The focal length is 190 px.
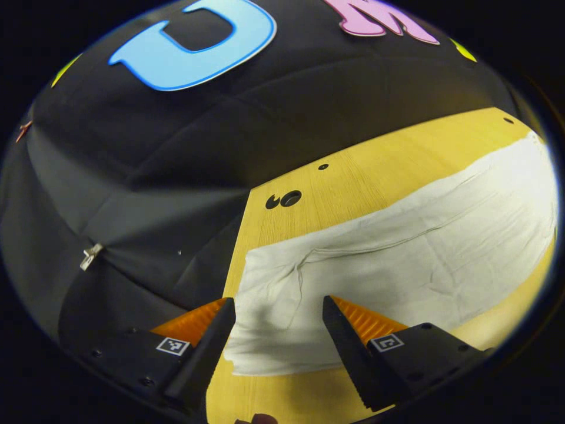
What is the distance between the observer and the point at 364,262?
21.6cm

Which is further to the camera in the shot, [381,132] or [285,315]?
[381,132]

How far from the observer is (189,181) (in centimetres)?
47.1

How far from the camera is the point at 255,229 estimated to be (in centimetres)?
40.7

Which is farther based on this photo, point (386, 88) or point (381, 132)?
point (381, 132)

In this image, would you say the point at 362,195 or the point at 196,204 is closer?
the point at 362,195

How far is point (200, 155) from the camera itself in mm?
399

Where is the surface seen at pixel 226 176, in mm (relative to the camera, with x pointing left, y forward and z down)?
(152, 492, -110)

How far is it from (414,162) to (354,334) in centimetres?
38.0

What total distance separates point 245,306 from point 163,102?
441mm

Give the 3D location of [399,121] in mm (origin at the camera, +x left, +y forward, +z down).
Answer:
(-312, 374, -272)

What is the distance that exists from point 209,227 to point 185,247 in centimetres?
11.9

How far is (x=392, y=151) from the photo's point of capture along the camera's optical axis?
1.216ft

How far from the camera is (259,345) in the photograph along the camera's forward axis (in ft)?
0.60

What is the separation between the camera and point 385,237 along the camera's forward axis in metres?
0.23

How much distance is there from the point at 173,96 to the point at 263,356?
495 mm

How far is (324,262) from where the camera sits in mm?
251

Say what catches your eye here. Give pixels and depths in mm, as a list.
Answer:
- yellow wooden table (371,171): 361 mm
